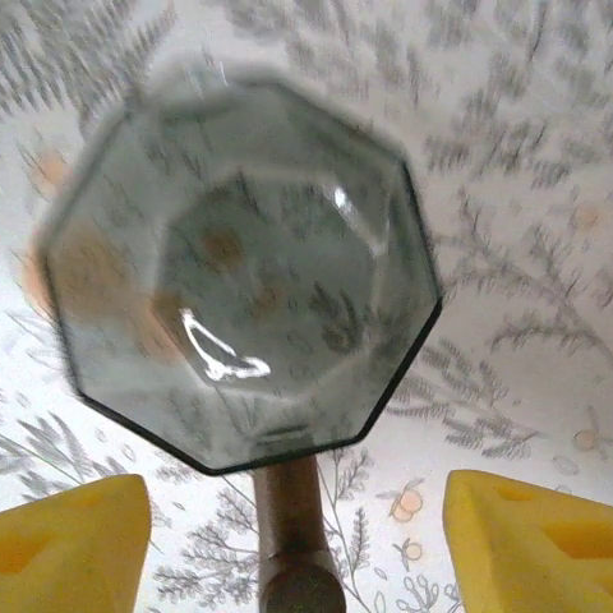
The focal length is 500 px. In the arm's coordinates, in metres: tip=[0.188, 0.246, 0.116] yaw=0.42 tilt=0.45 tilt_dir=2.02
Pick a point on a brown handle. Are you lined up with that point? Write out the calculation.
Brown handle: at (296, 567)
Going straight down, the gripper lands at: (298, 399)
Offset right in the image ≈ -0.001 m
Offset up in the image ≈ -0.022 m
Image right, in the arm's axes = (cos(yaw), sin(yaw)) = (cos(0.42), sin(0.42)) = (0.913, 0.408)
Image up, in the arm's axes = (-sin(yaw), cos(yaw)) = (-0.408, 0.913)
Move = offset right · image right + offset up · image up = -0.001 · (0.913, 0.408) + (-0.022) · (-0.408, 0.913) = (0.008, -0.020) m
Target = tip + move = (0.188, 0.246) + (0.008, -0.020) = (0.196, 0.226) m
Distance to move = √(0.008² + (-0.020)²) = 0.022 m
Lined up (within 0.02 m)? 0.022 ≥ 0.02, so no
